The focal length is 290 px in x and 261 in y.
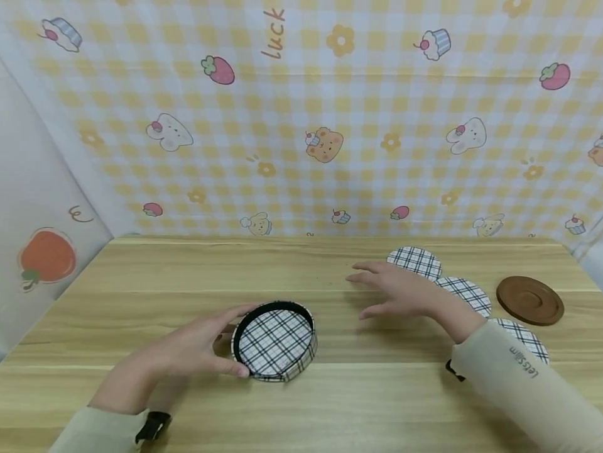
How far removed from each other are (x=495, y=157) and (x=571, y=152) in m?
0.130

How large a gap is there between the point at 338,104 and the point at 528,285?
0.498m

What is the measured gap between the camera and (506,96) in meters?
0.423

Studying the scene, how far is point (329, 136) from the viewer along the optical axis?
0.488m

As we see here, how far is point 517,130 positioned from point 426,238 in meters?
0.288

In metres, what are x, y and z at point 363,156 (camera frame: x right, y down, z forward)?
(0.111, -0.139, 0.513)

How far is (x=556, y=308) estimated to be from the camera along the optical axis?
17.76 inches

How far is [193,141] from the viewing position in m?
0.533

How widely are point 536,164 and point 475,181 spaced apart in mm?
111

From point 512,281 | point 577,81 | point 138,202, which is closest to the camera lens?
point 577,81

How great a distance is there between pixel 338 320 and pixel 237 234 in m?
0.315

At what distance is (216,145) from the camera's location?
1.752 ft

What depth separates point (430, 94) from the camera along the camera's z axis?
43.6 cm

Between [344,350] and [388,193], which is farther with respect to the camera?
[388,193]

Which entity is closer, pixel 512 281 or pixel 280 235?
pixel 512 281

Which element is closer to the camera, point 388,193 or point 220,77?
point 220,77

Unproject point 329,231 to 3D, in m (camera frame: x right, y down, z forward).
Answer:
(0.063, 0.013, 0.644)

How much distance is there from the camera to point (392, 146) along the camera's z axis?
0.498 m

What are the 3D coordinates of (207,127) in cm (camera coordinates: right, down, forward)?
(-15.3, -18.1, 51.3)

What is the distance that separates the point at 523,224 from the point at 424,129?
0.347m

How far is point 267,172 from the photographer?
0.564m

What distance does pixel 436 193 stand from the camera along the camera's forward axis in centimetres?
55.6

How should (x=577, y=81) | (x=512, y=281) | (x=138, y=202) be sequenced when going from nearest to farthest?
(x=577, y=81) < (x=512, y=281) < (x=138, y=202)
